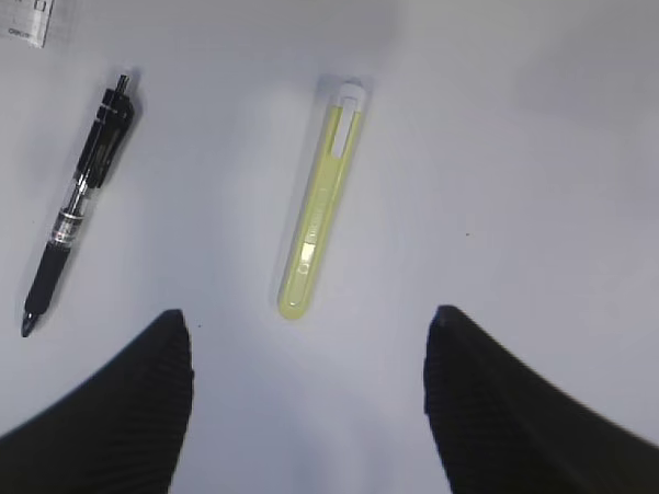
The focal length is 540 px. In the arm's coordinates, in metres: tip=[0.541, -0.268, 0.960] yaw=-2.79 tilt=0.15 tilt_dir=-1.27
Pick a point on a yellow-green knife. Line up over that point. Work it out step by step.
Yellow-green knife: at (343, 122)
Going straight down, the gripper lands at: (296, 170)
Gap right in the image ≈ 0.023 m
Gap up in the image ≈ 0.027 m
Image right, in the arm's axes = (cos(yaw), sin(yaw)) = (cos(-2.79), sin(-2.79)) = (-0.939, -0.344)
Image up, in the arm's axes = (-sin(yaw), cos(yaw)) = (0.344, -0.939)
Move = gap right × image right + gap up × image up = 0.023 × (-0.939, -0.344) + 0.027 × (0.344, -0.939) = (-0.012, -0.033) m
New position = tip + move = (0.541, -0.268) + (-0.012, -0.033) = (0.529, -0.301) m
Length of the move = √((-0.012)² + (-0.033)²) = 0.035 m
Already lined up (within 0.02 m)? 0.035 ≥ 0.02, so no
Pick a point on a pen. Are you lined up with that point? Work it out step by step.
Pen: at (116, 113)
Going straight down, the gripper lands at: (296, 170)
Gap right in the image ≈ -0.088 m
Gap up in the image ≈ 0.030 m
Image right, in the arm's axes = (cos(yaw), sin(yaw)) = (cos(-2.79), sin(-2.79)) = (-0.939, -0.344)
Image up, in the arm's axes = (-sin(yaw), cos(yaw)) = (0.344, -0.939)
Move = gap right × image right + gap up × image up = -0.088 × (-0.939, -0.344) + 0.030 × (0.344, -0.939) = (0.093, 0.002) m
New position = tip + move = (0.541, -0.268) + (0.093, 0.002) = (0.634, -0.266) m
Length of the move = √(0.093² + 0.002²) = 0.093 m
Lined up (within 0.02 m)? 0.093 ≥ 0.02, so no
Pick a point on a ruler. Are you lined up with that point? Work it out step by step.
Ruler: at (4, 3)
Going straight down, the gripper lands at: (296, 170)
Gap right in the image ≈ -0.137 m
Gap up in the image ≈ 0.080 m
Image right, in the arm's axes = (cos(yaw), sin(yaw)) = (cos(-2.79), sin(-2.79)) = (-0.939, -0.344)
Image up, in the arm's axes = (-sin(yaw), cos(yaw)) = (0.344, -0.939)
Move = gap right × image right + gap up × image up = -0.137 × (-0.939, -0.344) + 0.080 × (0.344, -0.939) = (0.156, -0.028) m
New position = tip + move = (0.541, -0.268) + (0.156, -0.028) = (0.697, -0.296) m
Length of the move = √(0.156² + (-0.028)²) = 0.158 m
Lined up (within 0.02 m)? 0.158 ≥ 0.02, so no
